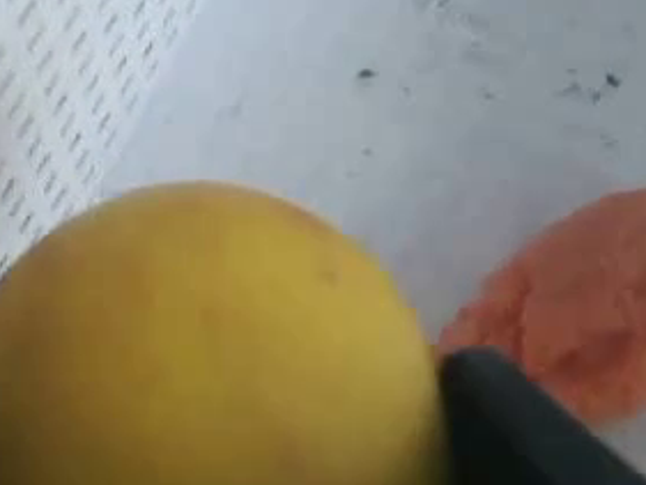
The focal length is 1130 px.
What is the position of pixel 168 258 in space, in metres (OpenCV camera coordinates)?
(-0.013, 0.001, 0.099)

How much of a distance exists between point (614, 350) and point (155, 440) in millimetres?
122

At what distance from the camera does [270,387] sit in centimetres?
9.4

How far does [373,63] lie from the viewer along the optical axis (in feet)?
0.827

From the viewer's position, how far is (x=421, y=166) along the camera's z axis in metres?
0.243

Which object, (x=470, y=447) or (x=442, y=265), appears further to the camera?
(x=442, y=265)

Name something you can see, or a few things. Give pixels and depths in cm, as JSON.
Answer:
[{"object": "orange scrap", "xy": [598, 302], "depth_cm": 20.0}, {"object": "lemon", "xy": [196, 371], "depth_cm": 9.3}]

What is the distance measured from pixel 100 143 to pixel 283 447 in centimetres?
14.9

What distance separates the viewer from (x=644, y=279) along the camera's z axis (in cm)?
20.3

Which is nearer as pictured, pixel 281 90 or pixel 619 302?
pixel 619 302

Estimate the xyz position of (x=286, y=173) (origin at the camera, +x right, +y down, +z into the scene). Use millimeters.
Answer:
(-8, -15, 241)

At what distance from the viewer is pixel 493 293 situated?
8.23 inches

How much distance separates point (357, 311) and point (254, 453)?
0.017 metres

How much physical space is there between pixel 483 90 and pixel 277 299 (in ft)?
0.531

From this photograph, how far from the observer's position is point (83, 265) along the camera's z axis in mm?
100

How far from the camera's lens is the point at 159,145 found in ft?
0.794

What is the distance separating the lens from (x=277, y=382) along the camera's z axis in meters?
0.094

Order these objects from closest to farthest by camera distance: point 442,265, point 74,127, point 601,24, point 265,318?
point 265,318
point 74,127
point 442,265
point 601,24
